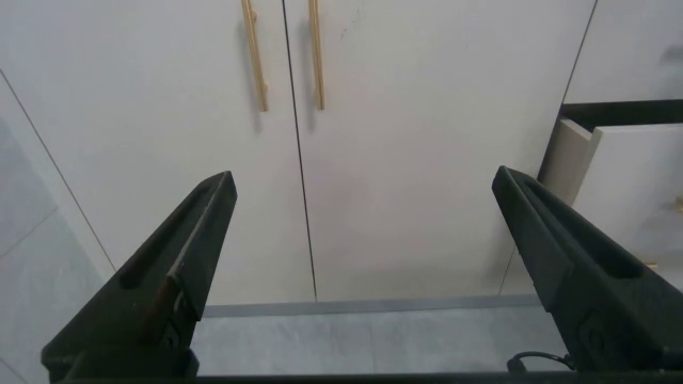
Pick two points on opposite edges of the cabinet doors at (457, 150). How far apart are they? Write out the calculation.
Real size ~ 38.7 cm
Opposite edges: (302, 150), (544, 150)
Size in the image = 544 - 302 = 242 px
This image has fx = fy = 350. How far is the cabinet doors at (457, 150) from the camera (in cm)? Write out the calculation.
Depth = focal length * real size / size in the image = 350 * 38.7 / 242 = 56.0 cm
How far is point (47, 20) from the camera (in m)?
0.434
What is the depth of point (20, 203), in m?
0.532
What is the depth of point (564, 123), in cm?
53.7
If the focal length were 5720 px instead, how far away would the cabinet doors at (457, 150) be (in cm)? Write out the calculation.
Depth = focal length * real size / size in the image = 5720 * 38.7 / 242 = 914.7 cm
